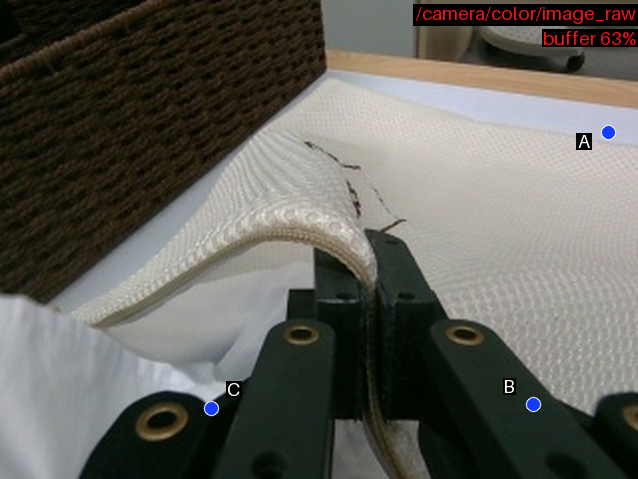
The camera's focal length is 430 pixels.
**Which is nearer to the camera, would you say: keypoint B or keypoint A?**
Keypoint B.

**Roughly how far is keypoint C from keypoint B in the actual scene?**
44 mm.

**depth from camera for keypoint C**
63 mm.

